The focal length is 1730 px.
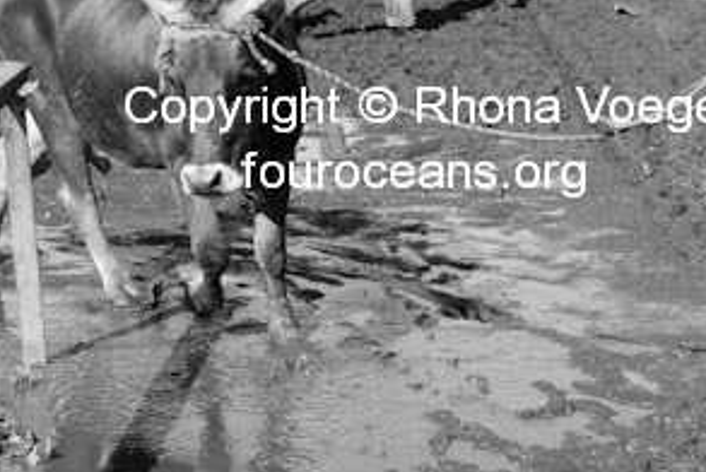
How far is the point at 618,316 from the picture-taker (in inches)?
287

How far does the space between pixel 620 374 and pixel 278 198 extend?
1541 mm

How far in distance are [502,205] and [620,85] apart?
2.96 m

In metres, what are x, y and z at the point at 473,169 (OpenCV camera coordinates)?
(0.69, -0.38, 9.91)

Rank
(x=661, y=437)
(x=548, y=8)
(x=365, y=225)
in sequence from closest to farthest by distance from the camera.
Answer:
(x=661, y=437), (x=365, y=225), (x=548, y=8)

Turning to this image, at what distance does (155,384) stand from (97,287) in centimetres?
133

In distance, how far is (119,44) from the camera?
7245mm

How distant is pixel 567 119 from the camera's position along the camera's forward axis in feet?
36.1

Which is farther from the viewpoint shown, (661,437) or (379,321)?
(379,321)

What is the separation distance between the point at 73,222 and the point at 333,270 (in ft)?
3.99

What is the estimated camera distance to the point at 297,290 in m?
7.77

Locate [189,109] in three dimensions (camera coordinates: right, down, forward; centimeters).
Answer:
(-60, -47, 638)

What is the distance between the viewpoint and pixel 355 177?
9868mm

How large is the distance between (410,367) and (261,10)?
1499 mm

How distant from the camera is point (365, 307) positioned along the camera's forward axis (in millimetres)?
7492

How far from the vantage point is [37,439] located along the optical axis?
20.0 ft

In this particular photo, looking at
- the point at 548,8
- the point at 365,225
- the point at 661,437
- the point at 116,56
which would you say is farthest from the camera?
the point at 548,8

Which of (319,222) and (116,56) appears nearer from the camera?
(116,56)

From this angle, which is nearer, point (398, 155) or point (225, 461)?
point (225, 461)

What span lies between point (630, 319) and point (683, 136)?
134 inches

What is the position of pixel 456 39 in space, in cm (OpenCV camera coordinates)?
(81, -155, 1353)

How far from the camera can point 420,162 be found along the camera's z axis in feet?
33.1

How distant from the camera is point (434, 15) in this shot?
1466cm
